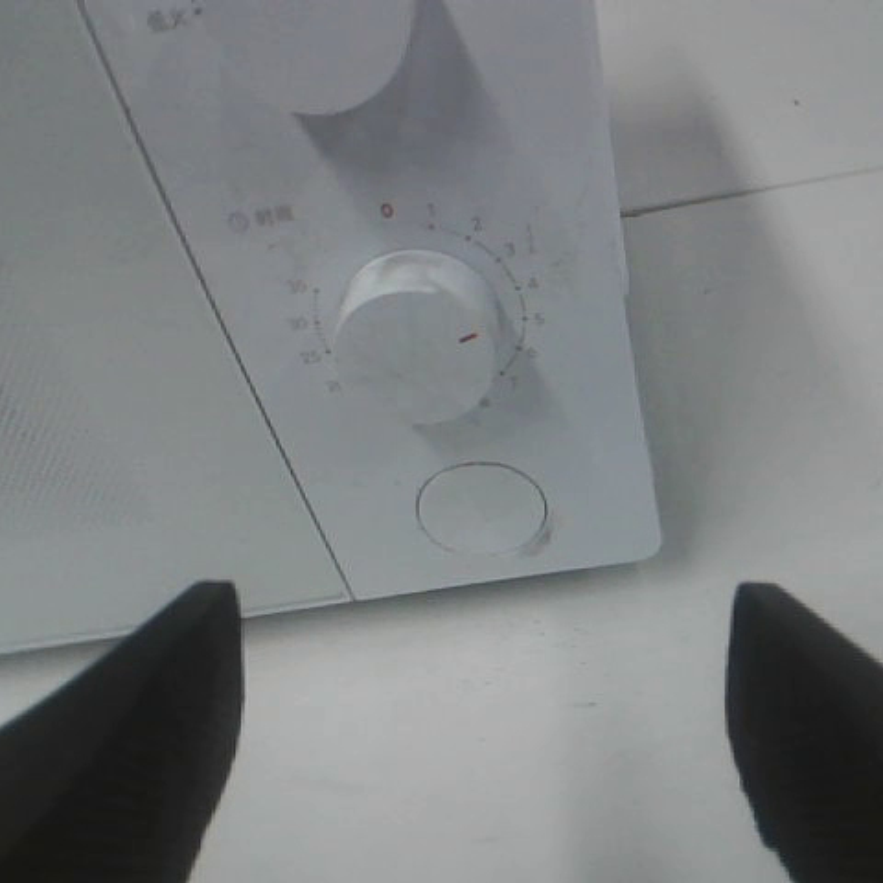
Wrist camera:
Along the line the hand is pointing, how far ahead of the fingertips does the button near column 482, row 512 lie? 12.5 cm
Sighting down the gripper, is the button near column 482, row 512 within 2 cm of that line? no
